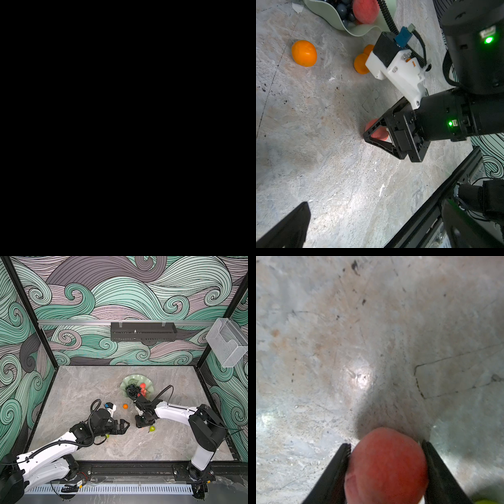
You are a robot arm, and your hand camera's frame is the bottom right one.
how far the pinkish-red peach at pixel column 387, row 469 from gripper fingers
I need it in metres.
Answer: 0.022
